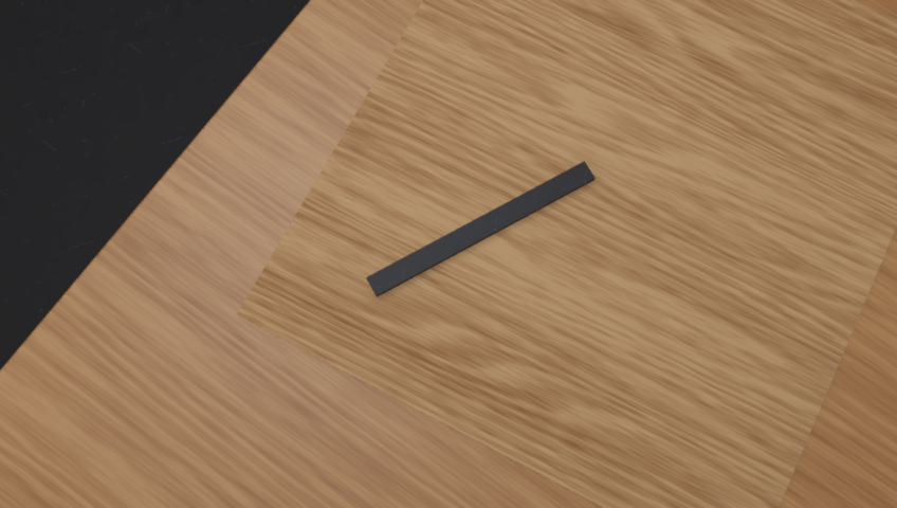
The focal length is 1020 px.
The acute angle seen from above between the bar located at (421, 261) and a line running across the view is 29 deg.
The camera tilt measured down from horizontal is 74 deg.
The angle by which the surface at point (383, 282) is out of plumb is 90 deg.
